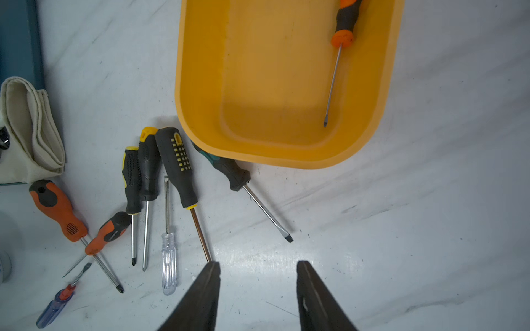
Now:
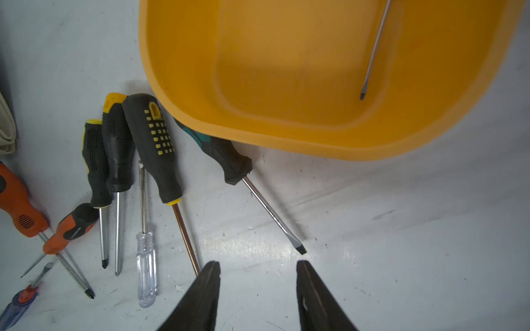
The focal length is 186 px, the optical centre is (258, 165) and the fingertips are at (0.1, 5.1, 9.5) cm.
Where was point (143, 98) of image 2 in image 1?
[170, 130]
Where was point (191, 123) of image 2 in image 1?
[206, 148]
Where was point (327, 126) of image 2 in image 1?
[303, 145]
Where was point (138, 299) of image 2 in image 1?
[162, 289]
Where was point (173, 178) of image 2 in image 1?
[191, 189]
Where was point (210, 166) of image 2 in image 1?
[219, 177]
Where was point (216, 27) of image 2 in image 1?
[222, 80]
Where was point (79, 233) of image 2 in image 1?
[116, 235]
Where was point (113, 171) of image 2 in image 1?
[145, 185]
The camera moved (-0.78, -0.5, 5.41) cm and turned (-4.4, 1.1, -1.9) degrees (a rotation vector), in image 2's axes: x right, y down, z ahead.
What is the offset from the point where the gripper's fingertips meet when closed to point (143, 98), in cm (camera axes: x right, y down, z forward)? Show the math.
Match in image 1: (170, 130)
Lens distortion: small
Without the rotation = (170, 130) rotated by (4.4, -1.1, 1.9) degrees = (165, 111)
Disparity in x = 165 - 143 = 22 px
Pixels from centre = 165 - 258 = -93 px
Depth = (focal length · move right - pixels from centre · move ahead) / disparity = (186 · (-0.78) - (-93) · 5.41) / 22 = (-145.08 - (-503.13)) / 22 = 358.05 / 22 = 16.3 cm
Right of the camera ≈ -10.1 cm
Down from the camera ≈ -5.5 cm
Offset = (right, down, depth) - fingertips = (-10.1, -5.5, 16.3) - (0.1, 5.1, 9.5) = (-10.2, -10.6, 6.8) cm
Would closing now pinch that exact spot? no
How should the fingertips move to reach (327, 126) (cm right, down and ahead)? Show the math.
Match in image 1: (303, 145)
Lens distortion: small
Without the rotation = (303, 145) rotated by (4.4, -1.1, 1.9) degrees = (301, 132)
Disparity in x = 301 - 327 = -26 px
Pixels from centre = 301 - 258 = 43 px
Depth = (focal length · move right - pixels from centre · move ahead) / disparity = (186 · (-0.78) - 43 · 5.41) / (-26) = (-145.08 - 232.63) / (-26) = -377.71 / (-26) = 14.5 cm
Right of the camera = (x - centre x) · depth / focal length = (327 - 258) · 14.5 / 186 = 5.4 cm
Down from the camera = (y - centre y) · depth / focal length = (126 - 165) · 14.5 / 186 = -3.0 cm
Offset = (right, down, depth) - fingertips = (5.4, -3.0, 14.5) - (0.1, 5.1, 9.5) = (5.3, -8.1, 5.0) cm
Would closing now pinch that exact spot? no
